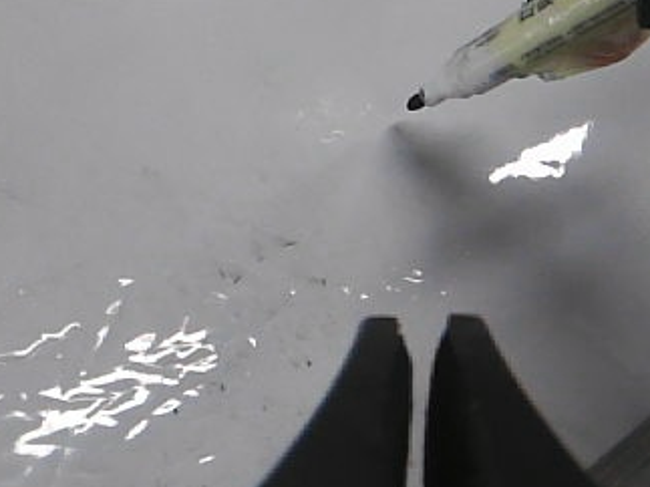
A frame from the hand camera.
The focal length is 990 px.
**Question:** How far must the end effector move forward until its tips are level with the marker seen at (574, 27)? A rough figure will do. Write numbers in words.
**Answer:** Fifteen centimetres.

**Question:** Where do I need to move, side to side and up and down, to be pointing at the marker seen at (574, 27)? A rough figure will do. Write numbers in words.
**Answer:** Right four centimetres, up zero centimetres.

